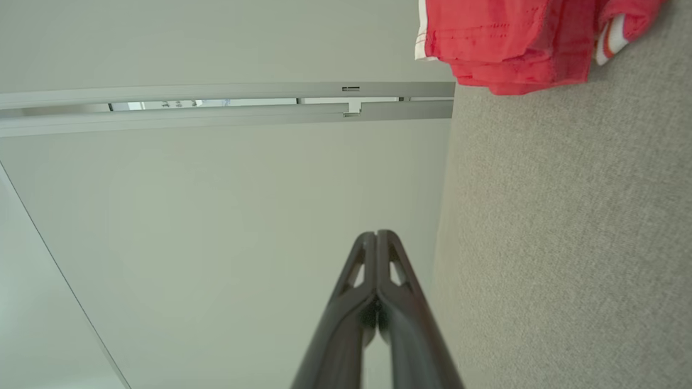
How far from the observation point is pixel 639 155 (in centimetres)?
14.9

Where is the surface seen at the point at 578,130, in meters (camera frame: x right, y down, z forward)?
(0.128, -0.035, 0.186)

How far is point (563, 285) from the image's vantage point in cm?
20.0

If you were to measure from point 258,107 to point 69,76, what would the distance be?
35.8 centimetres

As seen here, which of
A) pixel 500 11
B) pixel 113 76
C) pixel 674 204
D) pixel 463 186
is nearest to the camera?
pixel 674 204

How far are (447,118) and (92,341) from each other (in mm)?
1118

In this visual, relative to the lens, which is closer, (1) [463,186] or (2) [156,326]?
(1) [463,186]

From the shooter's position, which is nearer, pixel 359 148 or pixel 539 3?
pixel 539 3

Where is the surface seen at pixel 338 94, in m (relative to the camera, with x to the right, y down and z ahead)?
(-0.015, -0.202, 0.720)

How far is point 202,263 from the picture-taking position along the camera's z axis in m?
0.874

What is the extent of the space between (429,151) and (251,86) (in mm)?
391

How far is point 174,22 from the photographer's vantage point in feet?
2.137

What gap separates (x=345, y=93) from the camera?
2.364 ft

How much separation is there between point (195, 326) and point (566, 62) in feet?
3.441

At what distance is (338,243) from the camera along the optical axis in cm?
87.4

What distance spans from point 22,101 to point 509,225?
2.909ft

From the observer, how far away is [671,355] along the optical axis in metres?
0.134

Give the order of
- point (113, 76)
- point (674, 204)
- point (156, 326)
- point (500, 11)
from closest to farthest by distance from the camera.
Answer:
point (674, 204), point (500, 11), point (113, 76), point (156, 326)

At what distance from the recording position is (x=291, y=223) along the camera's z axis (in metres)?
0.838

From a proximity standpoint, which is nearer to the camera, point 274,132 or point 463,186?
point 463,186

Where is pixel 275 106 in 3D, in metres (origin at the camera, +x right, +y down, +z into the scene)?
(-0.139, -0.176, 0.719)

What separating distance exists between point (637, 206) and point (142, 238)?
92.0 cm

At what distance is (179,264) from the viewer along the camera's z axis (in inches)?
34.29
